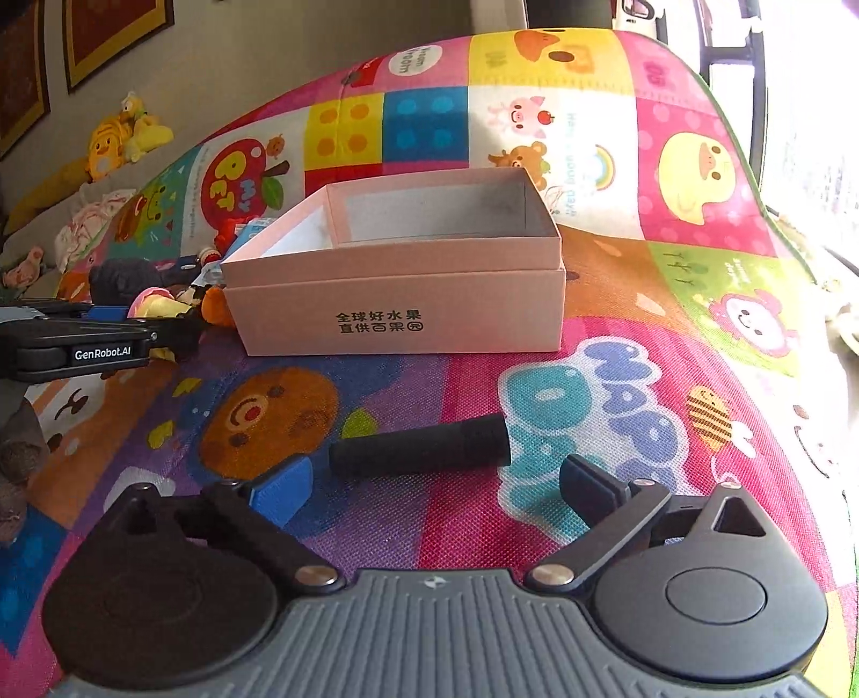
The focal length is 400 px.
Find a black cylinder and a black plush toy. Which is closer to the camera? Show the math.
Black cylinder: at (478, 442), depth ≈ 15.4 cm
Black plush toy: at (117, 282), depth ≈ 28.8 cm
Depths: 15.4 < 28.8
Closer: black cylinder
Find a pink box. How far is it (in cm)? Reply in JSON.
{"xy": [449, 260], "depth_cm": 19.6}
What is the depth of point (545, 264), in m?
0.19
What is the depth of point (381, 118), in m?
0.41
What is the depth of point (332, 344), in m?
0.23
